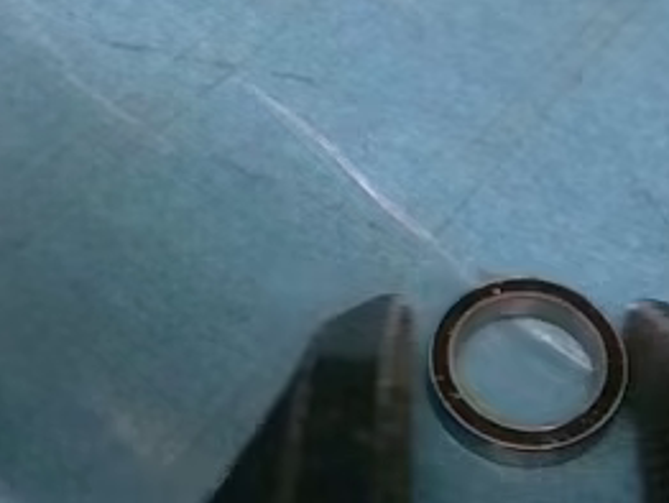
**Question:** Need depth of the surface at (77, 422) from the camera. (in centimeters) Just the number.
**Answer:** 10

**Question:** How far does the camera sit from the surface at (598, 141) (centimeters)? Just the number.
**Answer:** 13

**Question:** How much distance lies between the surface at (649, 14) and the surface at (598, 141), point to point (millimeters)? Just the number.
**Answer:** 28

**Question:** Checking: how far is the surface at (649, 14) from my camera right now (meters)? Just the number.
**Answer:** 0.14

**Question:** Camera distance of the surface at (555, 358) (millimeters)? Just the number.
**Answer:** 106

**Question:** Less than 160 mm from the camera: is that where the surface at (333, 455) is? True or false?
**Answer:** True.

